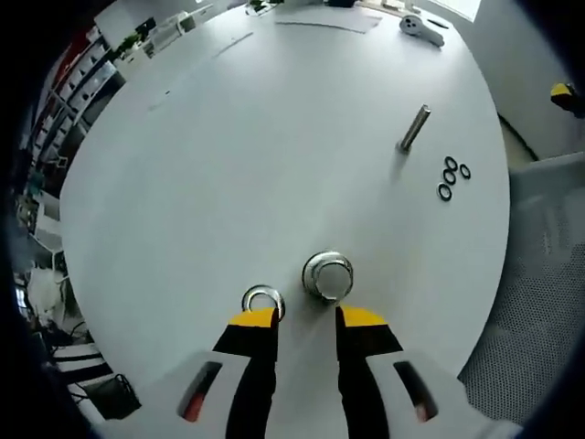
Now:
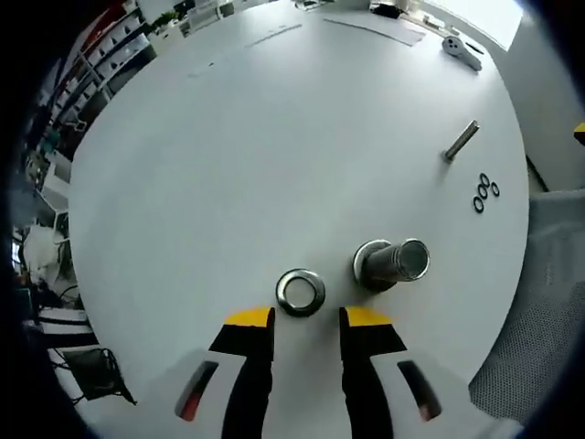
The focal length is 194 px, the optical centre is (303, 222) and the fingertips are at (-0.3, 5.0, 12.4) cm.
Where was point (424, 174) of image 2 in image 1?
[382, 168]
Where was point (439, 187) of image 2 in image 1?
[398, 181]
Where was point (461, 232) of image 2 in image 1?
[428, 224]
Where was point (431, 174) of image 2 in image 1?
[389, 167]
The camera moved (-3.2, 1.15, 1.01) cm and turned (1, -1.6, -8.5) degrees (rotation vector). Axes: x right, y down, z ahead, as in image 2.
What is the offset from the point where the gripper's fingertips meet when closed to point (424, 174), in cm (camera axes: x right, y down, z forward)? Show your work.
Same point in image 1: (382, 168)
Lens distortion: too large to triangulate
Estimated depth ≈ 15.7 cm
Right of the camera ≈ 11.7 cm
Down from the camera ≈ -4.6 cm
Offset = (right, down, depth) - fingertips = (11.7, -4.6, 15.7) - (-0.3, 5.0, 12.4) = (12.0, -9.6, 3.3) cm
Between the fingers? no
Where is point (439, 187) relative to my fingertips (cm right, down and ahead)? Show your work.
Same point in image 1: (398, 181)
Lens distortion: too large to triangulate
Estimated depth ≈ 15.2 cm
Right of the camera ≈ 13.1 cm
Down from the camera ≈ -3.3 cm
Offset = (right, down, depth) - fingertips = (13.1, -3.3, 15.2) - (-0.3, 5.0, 12.4) = (13.4, -8.3, 2.8) cm
Between the fingers? no
